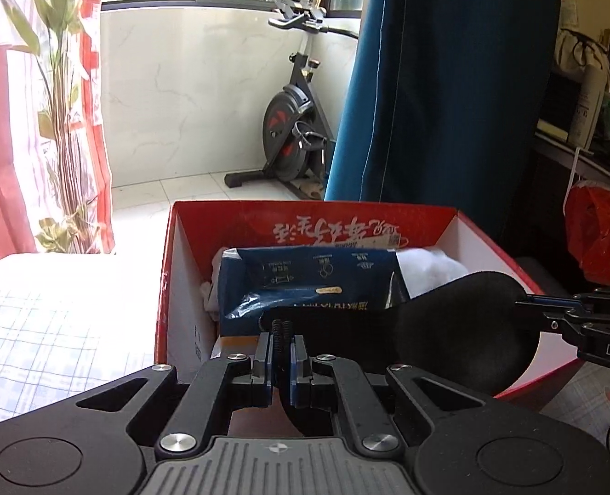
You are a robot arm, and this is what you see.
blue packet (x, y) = (313, 281)
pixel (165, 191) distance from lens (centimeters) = 172
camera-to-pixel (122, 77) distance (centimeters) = 144
